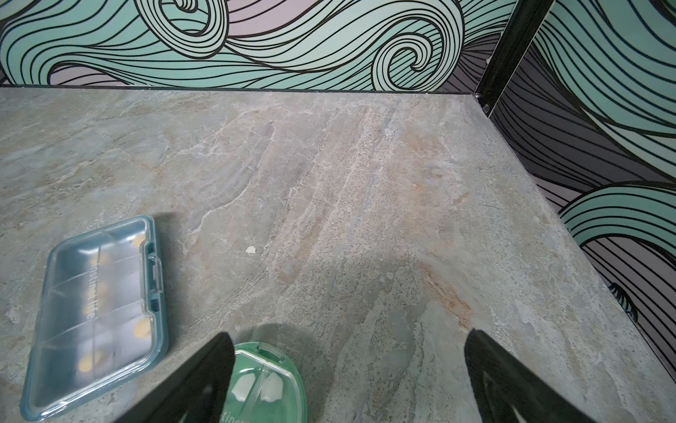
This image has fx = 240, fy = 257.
- How far away from the viewer does point (86, 94) sit? Tell me briefly.
- 31.8 cm or so.
- What depth would a depth sensor at the camera report for the light-blue pillbox @ (98, 311)? Answer in a sentence.
- The camera is 17.1 cm from the light-blue pillbox @ (98, 311).
- Tell me how far into the scene the green pillbox @ (268, 385) sits, measured from the camera. Tell me briefly.
- Maybe 14.3 cm.
- Give me the range from the camera to point (399, 154). Tell me briefly.
- 30.5 cm.
- whether point (404, 373) is farther from the viewer than point (617, 82)
True or false?
- false
